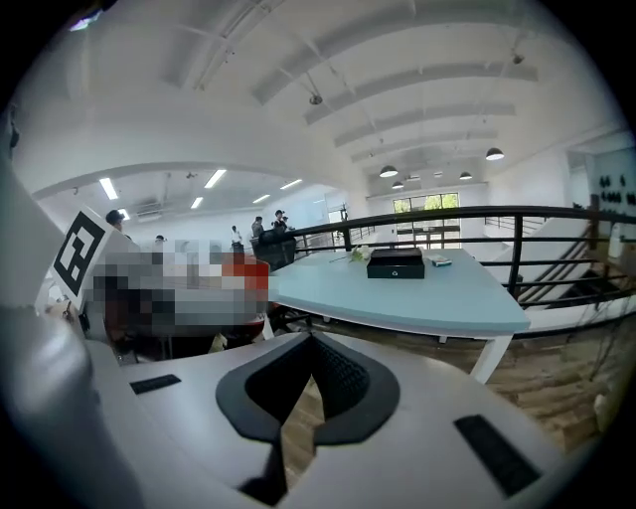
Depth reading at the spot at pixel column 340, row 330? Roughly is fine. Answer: About 134 cm
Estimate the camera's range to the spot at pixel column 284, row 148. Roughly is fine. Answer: About 264 cm
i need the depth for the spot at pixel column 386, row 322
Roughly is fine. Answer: About 39 cm
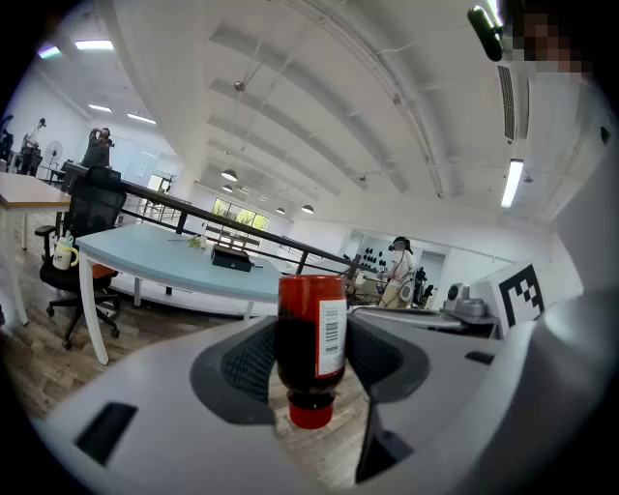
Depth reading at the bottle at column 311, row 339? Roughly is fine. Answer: About 8 cm
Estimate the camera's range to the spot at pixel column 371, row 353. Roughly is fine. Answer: About 7 cm
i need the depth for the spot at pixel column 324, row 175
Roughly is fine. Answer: About 504 cm
